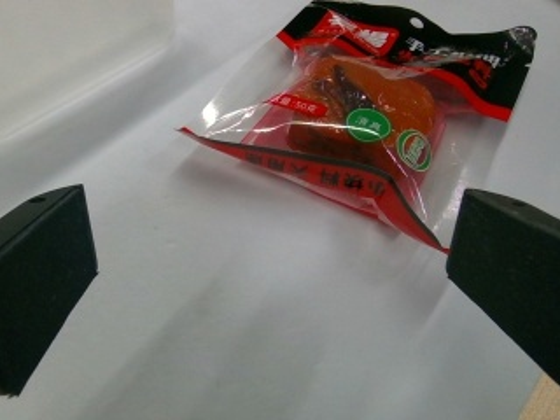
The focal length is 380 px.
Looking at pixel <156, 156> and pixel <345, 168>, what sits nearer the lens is pixel <345, 168>.
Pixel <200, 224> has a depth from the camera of 0.151 m.
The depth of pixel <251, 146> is 0.148 m.
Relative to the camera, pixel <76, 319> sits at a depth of 0.127 m.
